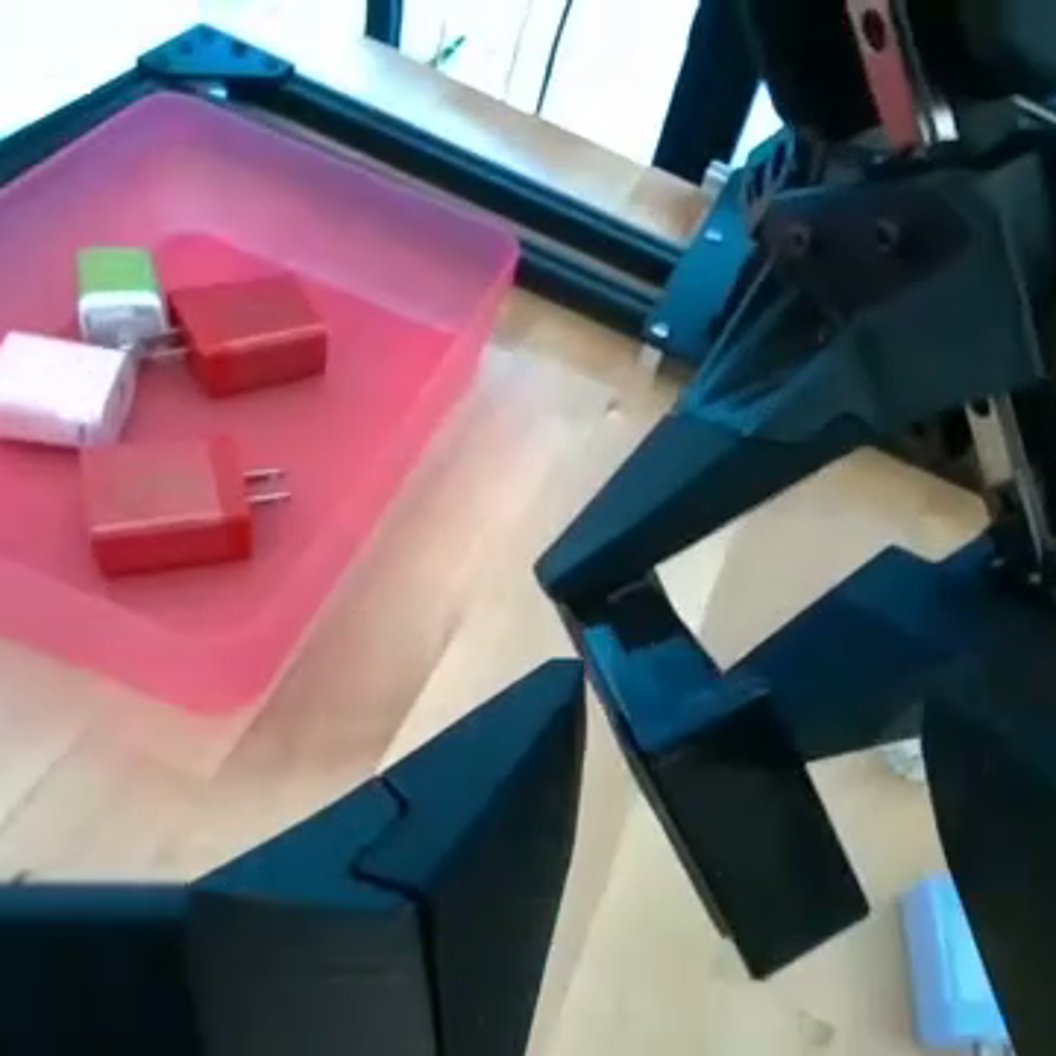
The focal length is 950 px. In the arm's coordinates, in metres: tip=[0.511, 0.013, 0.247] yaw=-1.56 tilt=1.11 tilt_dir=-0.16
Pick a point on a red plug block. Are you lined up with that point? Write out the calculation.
Red plug block: pixel (253, 332)
Spot straight below the gripper: (688, 788)
Gap right in the image ≈ -0.133 m
Gap up in the image ≈ 0.286 m
Image right, in the arm's axes = (cos(yaw), sin(yaw)) = (cos(-1.56), sin(-1.56)) = (0.011, -1.000)
Image up, in the arm's axes = (-sin(yaw), cos(yaw)) = (1.000, 0.011)
Move = gap right × image right + gap up × image up = -0.133 × (0.011, -1.000) + 0.286 × (1.000, 0.011) = (0.285, 0.136) m
New position = tip + move = (0.511, 0.013) + (0.285, 0.136) = (0.796, 0.149) m
Length of the move = √(0.285² + 0.136²) = 0.316 m
Lined up (within 0.02 m)? 0.316 ≥ 0.02, so no
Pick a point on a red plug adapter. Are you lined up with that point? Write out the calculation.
Red plug adapter: pixel (168, 500)
Spot straight below the gripper: (688, 788)
Gap right in the image ≈ -0.136 m
Gap up in the image ≈ 0.187 m
Image right, in the arm's axes = (cos(yaw), sin(yaw)) = (cos(-1.56), sin(-1.56)) = (0.011, -1.000)
Image up, in the arm's axes = (-sin(yaw), cos(yaw)) = (1.000, 0.011)
Move = gap right × image right + gap up × image up = -0.136 × (0.011, -1.000) + 0.187 × (1.000, 0.011) = (0.186, 0.138) m
New position = tip + move = (0.511, 0.013) + (0.186, 0.138) = (0.697, 0.151) m
Length of the move = √(0.186² + 0.138²) = 0.232 m
Lined up (within 0.02 m)? 0.232 ≥ 0.02, so no
